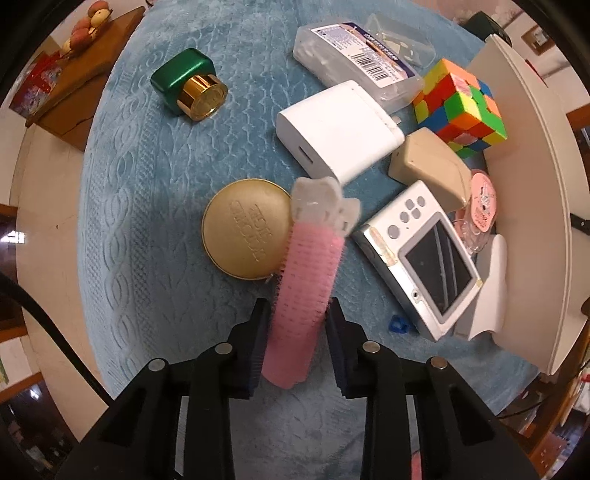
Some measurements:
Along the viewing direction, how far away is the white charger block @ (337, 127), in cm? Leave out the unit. 10.2
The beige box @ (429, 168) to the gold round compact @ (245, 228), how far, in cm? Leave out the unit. 11.1
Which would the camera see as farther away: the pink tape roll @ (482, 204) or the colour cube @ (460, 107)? pink tape roll
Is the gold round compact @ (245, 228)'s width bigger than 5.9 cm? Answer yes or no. no
